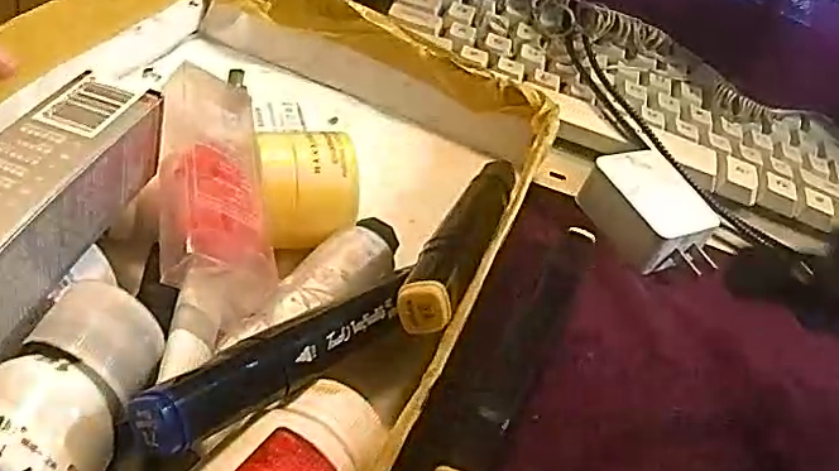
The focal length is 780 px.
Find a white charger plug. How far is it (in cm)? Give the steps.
Position in the image: (650, 211)
Edge pixels: (595, 160), (684, 249)
Apparent span = sqrt((684 - 595)^2 + (249 - 160)^2) = 126 px
Physical span ≈ 5.2 cm
Distance = focal length * physical span / apparent span = 780 * 5.2 / 126 = 32.2 cm
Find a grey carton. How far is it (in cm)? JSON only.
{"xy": [24, 217], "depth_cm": 14.6}
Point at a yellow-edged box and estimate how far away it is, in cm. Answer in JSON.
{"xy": [87, 28], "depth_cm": 27.2}
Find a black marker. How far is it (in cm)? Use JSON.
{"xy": [504, 369], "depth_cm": 23.1}
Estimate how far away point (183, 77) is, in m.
0.225
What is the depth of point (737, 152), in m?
0.373
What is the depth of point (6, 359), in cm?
14.9
